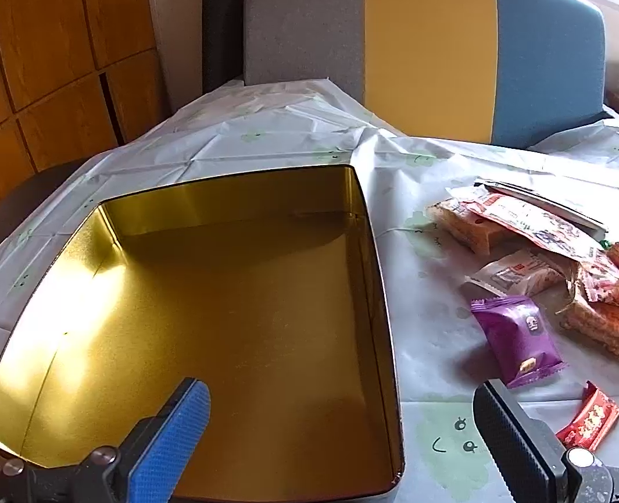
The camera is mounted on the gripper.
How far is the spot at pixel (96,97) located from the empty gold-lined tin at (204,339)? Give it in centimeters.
115.6
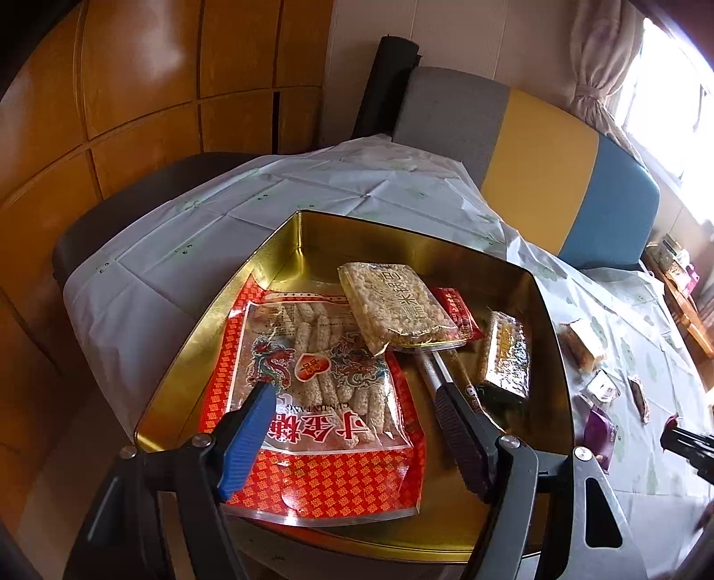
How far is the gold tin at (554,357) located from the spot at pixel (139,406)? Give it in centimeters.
35.7
